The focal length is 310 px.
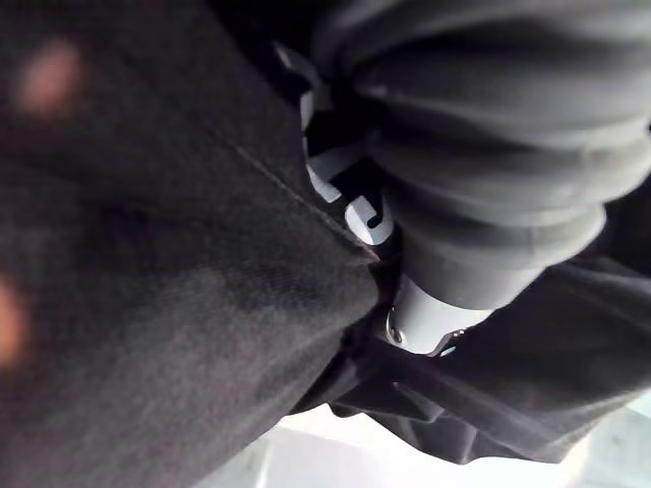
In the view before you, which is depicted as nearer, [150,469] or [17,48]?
[17,48]

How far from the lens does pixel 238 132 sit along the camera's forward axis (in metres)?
0.049

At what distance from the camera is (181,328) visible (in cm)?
4.6

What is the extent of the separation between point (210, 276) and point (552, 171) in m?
0.058

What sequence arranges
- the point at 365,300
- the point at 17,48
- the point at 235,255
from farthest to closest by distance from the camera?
the point at 365,300 > the point at 235,255 > the point at 17,48

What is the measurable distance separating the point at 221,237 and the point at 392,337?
6.3 centimetres

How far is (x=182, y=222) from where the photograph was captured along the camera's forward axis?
4.7 cm

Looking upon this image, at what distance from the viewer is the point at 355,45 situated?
50 millimetres

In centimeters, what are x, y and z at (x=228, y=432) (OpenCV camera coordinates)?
(-2.1, 3.5, 6.0)

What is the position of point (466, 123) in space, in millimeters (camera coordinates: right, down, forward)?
(21, -20, 48)

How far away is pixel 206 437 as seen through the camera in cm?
6.3

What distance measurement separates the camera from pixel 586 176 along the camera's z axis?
0.042 m

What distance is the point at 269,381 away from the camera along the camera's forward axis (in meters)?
0.062

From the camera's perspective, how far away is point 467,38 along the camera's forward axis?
3.8cm

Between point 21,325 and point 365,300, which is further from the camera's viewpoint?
point 365,300

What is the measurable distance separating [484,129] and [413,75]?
0.047ft

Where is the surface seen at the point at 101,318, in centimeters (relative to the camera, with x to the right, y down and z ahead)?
(-2.9, 0.8, 3.9)

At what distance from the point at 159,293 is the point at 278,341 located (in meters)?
0.023

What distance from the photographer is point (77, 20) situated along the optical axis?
34 mm

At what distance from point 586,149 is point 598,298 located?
2.88 inches

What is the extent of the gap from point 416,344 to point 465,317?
0.018 meters

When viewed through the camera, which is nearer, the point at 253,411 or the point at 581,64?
the point at 581,64

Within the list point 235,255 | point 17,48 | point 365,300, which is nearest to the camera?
point 17,48
